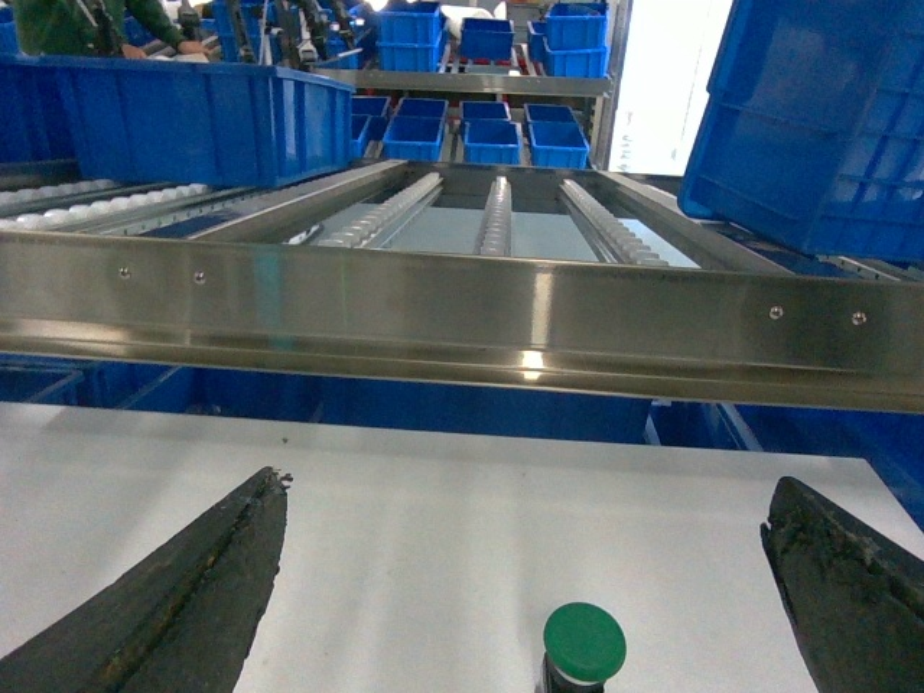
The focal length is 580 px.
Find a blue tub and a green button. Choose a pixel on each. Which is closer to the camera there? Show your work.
Blue tub: at (823, 117), depth ≈ 46.7 cm
Green button: at (585, 644), depth ≈ 26.6 cm
Compare the depths: 26.6 < 46.7
Closer to the camera: green button
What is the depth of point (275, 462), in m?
0.471
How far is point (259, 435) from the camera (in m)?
0.503
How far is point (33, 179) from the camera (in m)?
0.856
